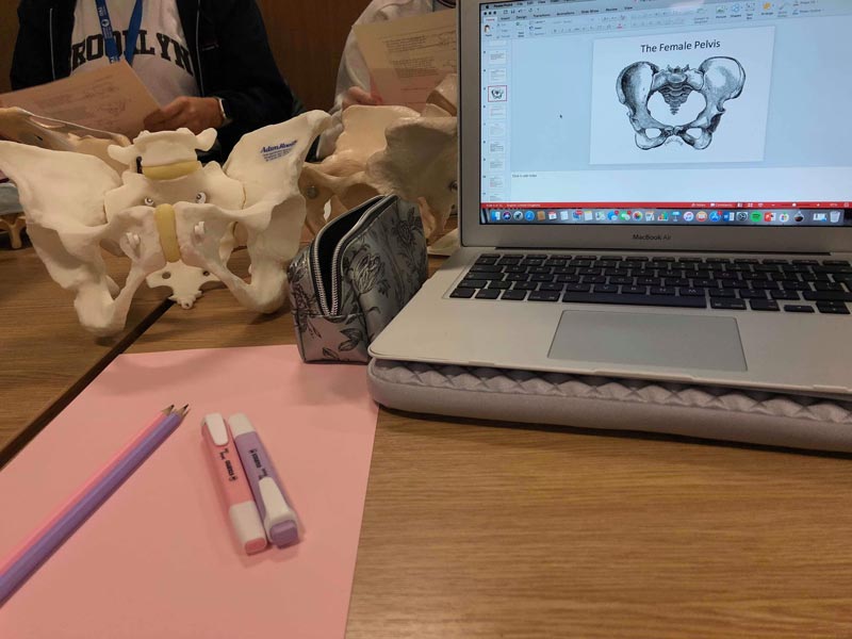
Prompt: Which is closer: the purple highlighter at (264, 484), the laptop trackpad?
Response: purple highlighter

Prompt: Which is closer: the floral pencil case, the highlighter pen at (233, 485)?
Response: highlighter pen

Prompt: Which is closer: the spot at pixel (573, 402), the spot at pixel (792, 538)?
Response: spot at pixel (792, 538)

Prompt: how far away is the spot at pixel (70, 471) from the camera in this shot
In cm, please. Leave out the unit.
Response: 44.9

Prompt: From the camera, how far is the spot at pixel (719, 467), in cm? Leave out the unit.
Response: 42.0

